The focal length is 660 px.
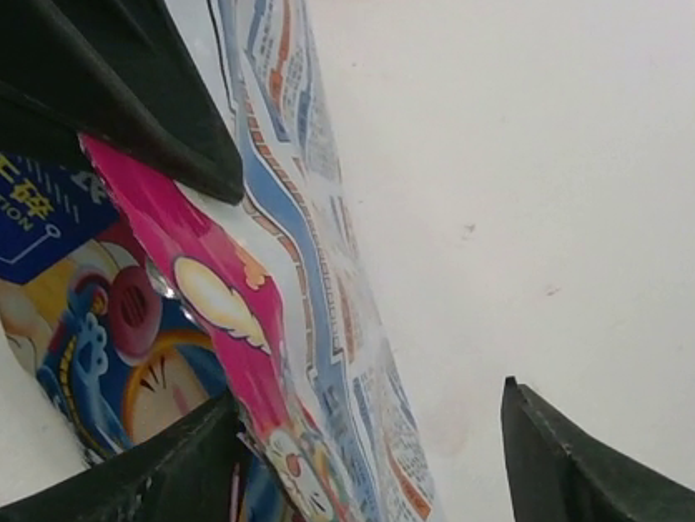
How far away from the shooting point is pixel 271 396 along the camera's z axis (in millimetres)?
134

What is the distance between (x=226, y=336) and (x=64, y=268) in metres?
0.13

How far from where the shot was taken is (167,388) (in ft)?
0.69

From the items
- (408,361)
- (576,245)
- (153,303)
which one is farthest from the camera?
(576,245)

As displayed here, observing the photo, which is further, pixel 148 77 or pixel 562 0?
pixel 562 0

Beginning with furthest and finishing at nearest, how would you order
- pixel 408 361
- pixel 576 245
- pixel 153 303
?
pixel 576 245, pixel 408 361, pixel 153 303

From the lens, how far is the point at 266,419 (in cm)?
13.1

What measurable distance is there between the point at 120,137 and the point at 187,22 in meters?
0.04

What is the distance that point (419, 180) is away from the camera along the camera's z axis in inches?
18.83

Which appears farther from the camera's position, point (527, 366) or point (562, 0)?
point (562, 0)

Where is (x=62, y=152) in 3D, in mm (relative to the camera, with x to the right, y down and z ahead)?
(-56, -21, 136)

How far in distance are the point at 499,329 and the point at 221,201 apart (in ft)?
1.20

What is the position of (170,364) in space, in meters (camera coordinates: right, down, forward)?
(-0.055, 0.033, 0.208)

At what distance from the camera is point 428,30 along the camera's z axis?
1.621 ft

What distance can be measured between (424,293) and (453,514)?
0.529 feet

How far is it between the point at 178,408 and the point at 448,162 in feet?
1.08

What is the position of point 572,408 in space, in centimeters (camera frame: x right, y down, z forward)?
(17.9, 11.6, 49.8)

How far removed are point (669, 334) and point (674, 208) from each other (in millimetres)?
111

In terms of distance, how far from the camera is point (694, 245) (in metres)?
0.56

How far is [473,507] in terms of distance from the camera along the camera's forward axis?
462mm

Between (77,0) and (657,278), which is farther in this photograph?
(657,278)

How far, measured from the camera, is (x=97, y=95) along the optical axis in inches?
4.69

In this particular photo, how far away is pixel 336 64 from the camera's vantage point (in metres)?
0.47
